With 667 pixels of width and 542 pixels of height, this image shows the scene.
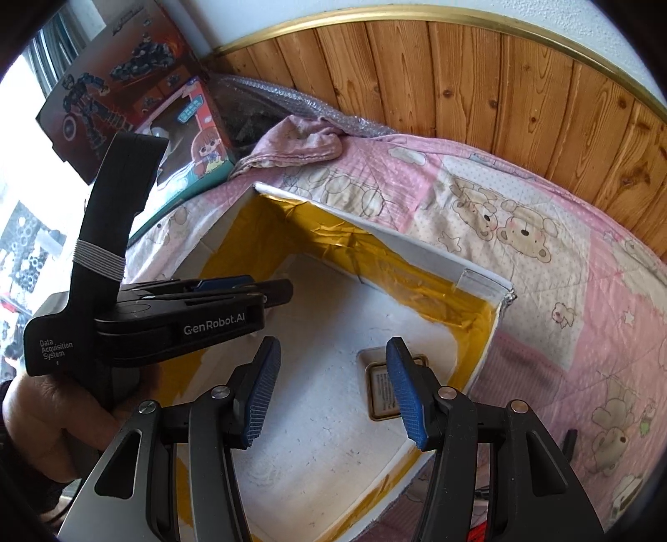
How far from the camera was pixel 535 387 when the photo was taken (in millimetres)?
174

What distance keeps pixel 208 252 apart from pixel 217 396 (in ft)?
0.566

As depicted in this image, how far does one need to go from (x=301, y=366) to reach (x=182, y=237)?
0.991 feet

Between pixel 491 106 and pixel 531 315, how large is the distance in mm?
266

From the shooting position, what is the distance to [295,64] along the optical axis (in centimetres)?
35.0

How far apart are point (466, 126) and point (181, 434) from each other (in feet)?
1.406

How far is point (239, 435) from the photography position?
61mm

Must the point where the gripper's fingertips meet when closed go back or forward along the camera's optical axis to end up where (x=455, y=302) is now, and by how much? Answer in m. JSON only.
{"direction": "forward", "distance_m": 0.045}

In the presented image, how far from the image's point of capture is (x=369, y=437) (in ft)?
0.666

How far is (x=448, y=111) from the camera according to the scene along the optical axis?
28.7cm

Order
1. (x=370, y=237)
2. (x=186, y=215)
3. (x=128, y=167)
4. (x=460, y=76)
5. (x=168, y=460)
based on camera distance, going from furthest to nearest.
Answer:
(x=186, y=215)
(x=460, y=76)
(x=370, y=237)
(x=128, y=167)
(x=168, y=460)

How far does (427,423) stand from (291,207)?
0.623ft

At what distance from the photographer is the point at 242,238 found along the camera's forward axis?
242mm

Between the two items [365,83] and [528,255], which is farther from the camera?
[365,83]

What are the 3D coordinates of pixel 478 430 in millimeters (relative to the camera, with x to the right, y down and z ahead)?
(47, 49, 61)

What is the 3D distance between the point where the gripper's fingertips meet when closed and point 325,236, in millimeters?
118

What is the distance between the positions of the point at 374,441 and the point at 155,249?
1.416ft

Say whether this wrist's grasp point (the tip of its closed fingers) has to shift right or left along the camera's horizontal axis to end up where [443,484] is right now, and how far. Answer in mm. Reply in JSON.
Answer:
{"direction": "right", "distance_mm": 26}

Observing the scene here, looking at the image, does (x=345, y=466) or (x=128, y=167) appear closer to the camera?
(x=128, y=167)

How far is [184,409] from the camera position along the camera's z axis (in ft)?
0.225

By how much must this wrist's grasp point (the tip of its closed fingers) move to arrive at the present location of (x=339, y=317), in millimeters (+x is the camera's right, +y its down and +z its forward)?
(9, 7, 137)

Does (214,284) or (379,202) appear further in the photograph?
(379,202)

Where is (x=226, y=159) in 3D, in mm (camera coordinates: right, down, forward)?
(-166, -188, 362)

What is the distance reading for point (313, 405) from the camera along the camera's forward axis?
23.1 cm

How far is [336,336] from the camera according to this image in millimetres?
259

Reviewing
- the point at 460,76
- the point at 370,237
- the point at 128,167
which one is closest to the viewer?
the point at 128,167

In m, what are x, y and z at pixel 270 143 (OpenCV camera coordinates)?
(-0.096, -0.214, 0.366)
